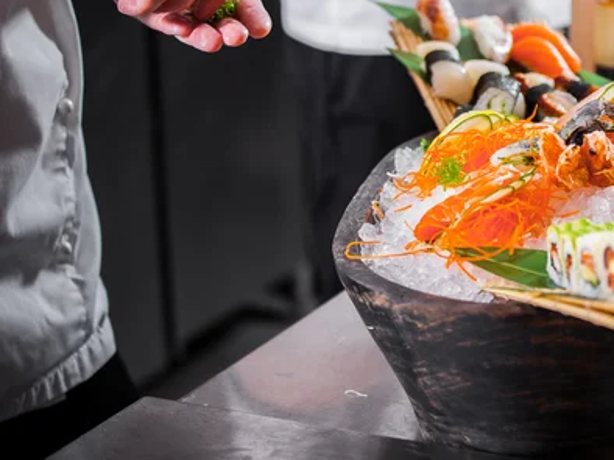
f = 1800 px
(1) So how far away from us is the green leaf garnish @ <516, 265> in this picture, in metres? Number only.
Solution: 1.156
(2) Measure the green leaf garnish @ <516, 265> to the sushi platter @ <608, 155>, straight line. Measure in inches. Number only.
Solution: 5.1
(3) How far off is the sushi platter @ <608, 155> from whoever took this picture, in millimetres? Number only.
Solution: 1243
